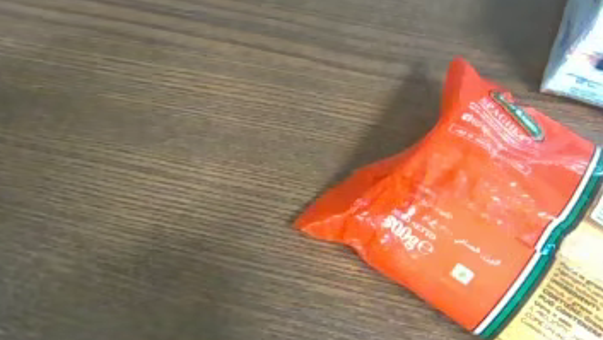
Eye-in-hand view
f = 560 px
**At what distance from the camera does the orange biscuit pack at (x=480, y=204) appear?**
around 0.188 m

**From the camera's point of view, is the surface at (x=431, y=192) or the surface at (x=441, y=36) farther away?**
the surface at (x=441, y=36)

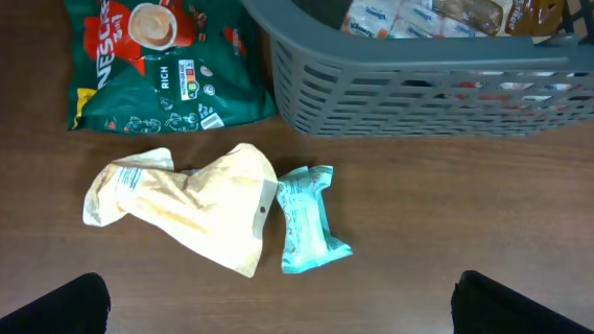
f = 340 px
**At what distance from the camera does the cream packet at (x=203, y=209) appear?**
around 0.380 m

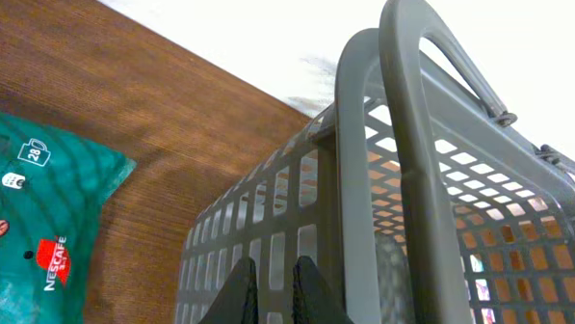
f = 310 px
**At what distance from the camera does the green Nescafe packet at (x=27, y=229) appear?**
around 0.213 m

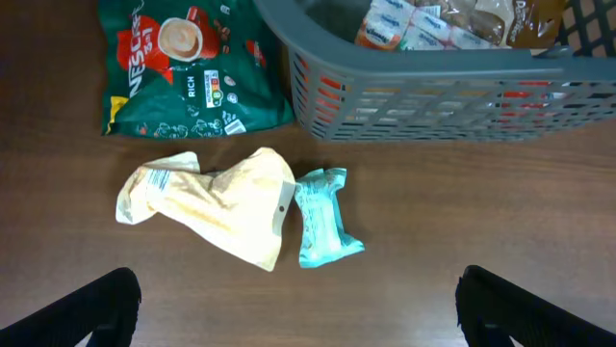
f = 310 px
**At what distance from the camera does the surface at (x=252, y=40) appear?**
around 0.413 m

